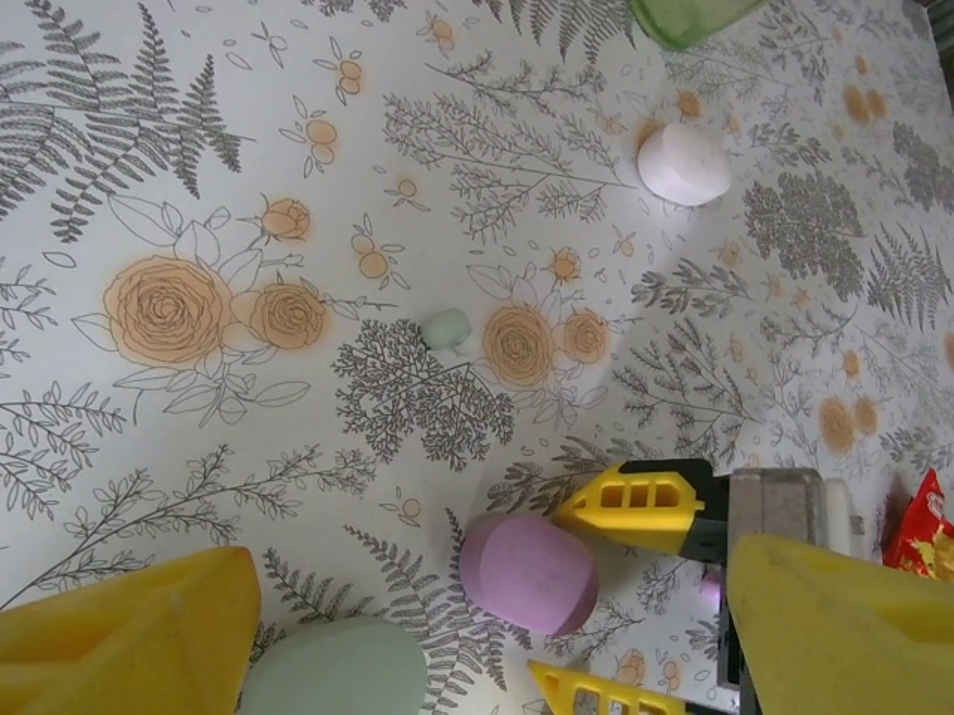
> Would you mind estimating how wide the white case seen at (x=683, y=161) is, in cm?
Roughly 4.8 cm.
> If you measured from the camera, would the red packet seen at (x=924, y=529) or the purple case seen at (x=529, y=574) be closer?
The purple case.
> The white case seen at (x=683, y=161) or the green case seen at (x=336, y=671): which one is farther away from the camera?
The white case.
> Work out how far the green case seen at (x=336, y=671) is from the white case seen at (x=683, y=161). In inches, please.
Roughly 11.9 in.
